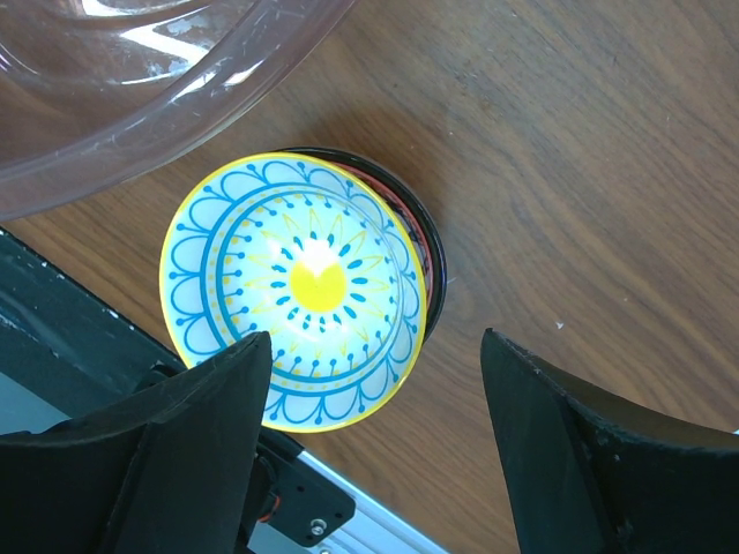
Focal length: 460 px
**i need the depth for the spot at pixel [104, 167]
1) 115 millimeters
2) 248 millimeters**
1) 115 millimeters

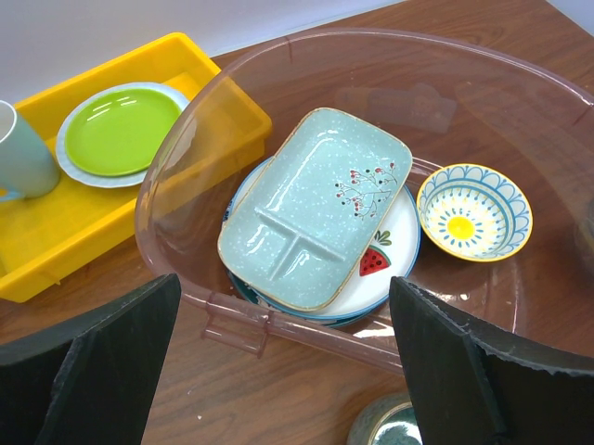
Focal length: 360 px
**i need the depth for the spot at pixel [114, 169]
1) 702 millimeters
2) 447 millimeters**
2) 447 millimeters

